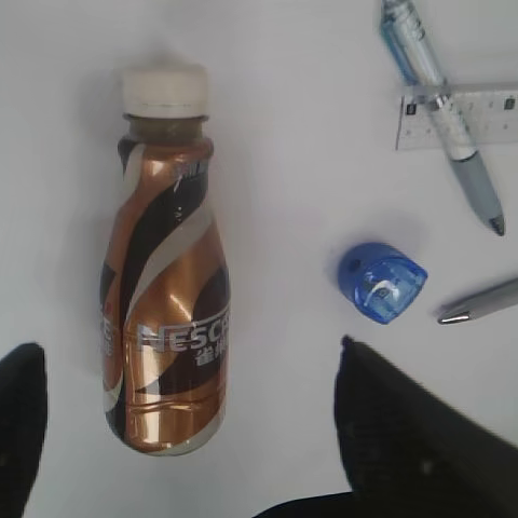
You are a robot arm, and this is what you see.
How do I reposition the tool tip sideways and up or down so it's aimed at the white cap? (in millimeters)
left by 9, up by 55
